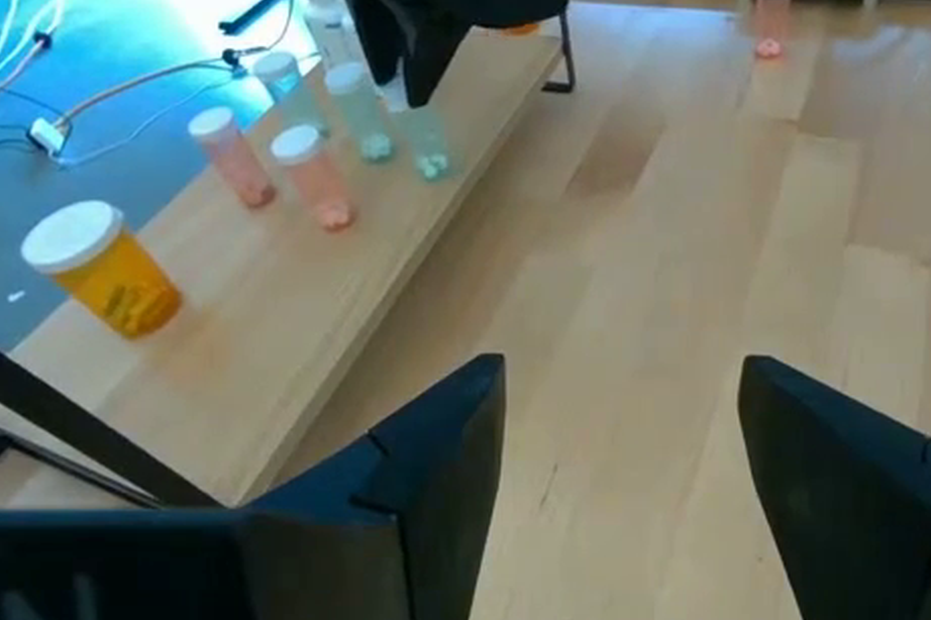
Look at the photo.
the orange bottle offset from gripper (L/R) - Left: 25 cm
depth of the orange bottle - 33 cm
